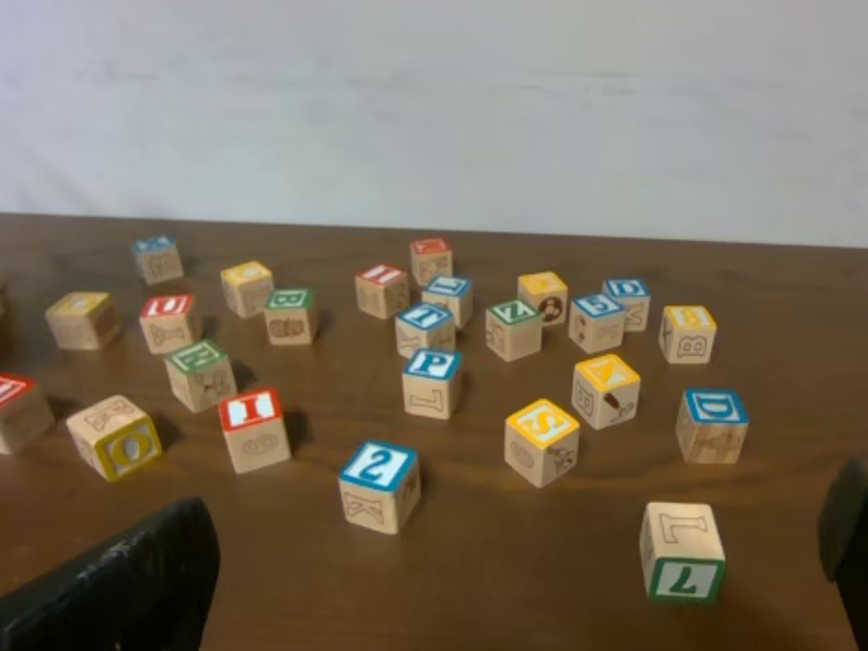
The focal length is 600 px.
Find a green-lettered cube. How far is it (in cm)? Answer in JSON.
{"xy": [679, 535], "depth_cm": 25.5}
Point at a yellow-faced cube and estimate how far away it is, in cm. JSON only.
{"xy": [540, 429], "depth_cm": 31.2}
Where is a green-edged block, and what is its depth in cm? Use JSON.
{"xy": [689, 577], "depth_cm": 25.5}
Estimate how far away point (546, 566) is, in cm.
27.7
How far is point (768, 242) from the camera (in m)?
0.601
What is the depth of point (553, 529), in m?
0.296
